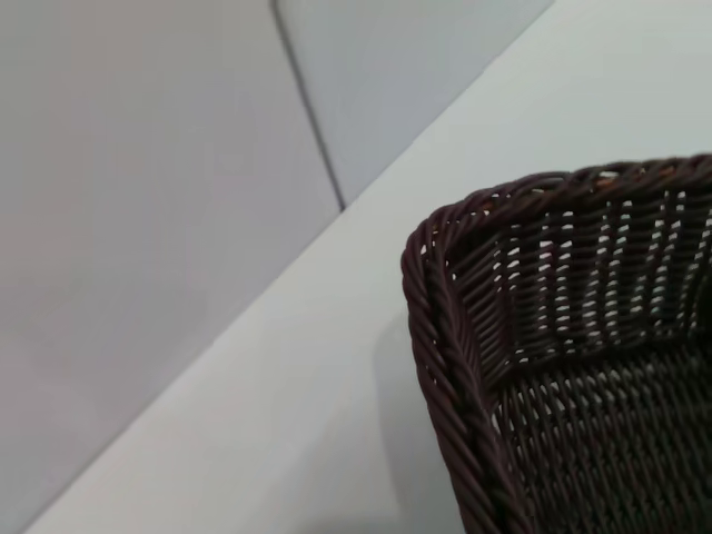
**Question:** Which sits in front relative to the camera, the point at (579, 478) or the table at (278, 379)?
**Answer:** the point at (579, 478)

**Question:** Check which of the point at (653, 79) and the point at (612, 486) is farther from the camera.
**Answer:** the point at (653, 79)

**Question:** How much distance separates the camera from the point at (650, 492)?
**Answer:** 323 millimeters

